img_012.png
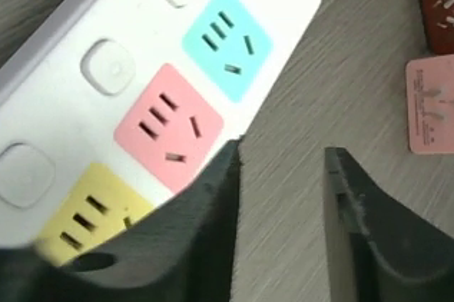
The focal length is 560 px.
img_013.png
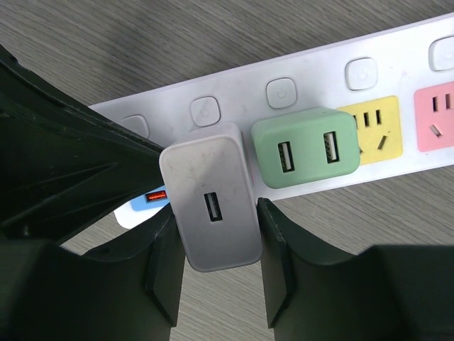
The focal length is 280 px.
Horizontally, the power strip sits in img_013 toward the right.
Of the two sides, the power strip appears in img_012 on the left.
